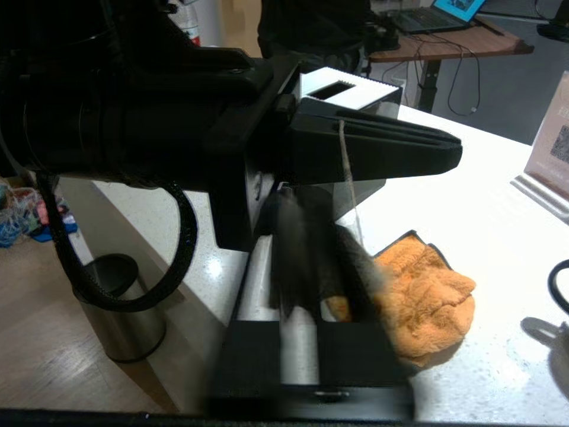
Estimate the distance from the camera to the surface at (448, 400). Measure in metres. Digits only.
0.35
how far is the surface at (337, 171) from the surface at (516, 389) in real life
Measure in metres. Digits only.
0.32
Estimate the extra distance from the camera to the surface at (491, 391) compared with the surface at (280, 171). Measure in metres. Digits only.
0.18
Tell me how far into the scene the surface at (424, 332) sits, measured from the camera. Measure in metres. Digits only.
0.38
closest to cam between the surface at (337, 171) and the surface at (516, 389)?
surface at (337, 171)
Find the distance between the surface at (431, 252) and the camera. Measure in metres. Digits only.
0.45
